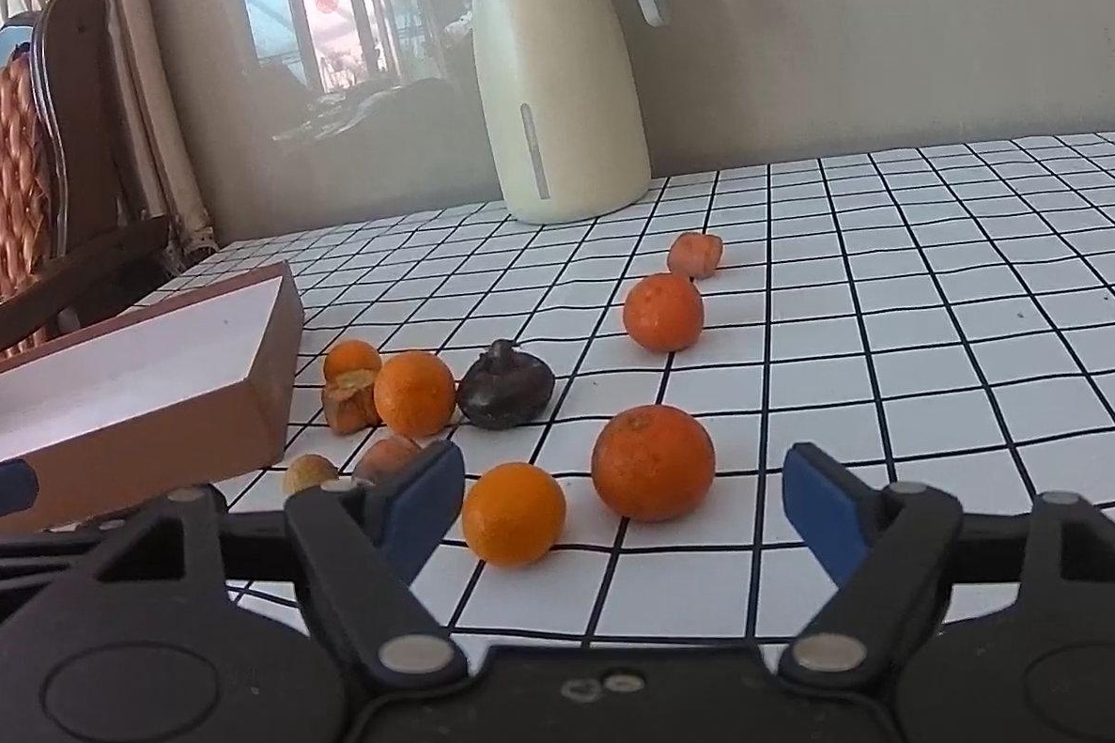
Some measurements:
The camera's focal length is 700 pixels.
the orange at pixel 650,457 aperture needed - 4.1cm
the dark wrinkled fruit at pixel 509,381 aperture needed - 4.1cm
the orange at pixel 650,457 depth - 22.0cm
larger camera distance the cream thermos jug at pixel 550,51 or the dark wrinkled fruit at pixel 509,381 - the cream thermos jug
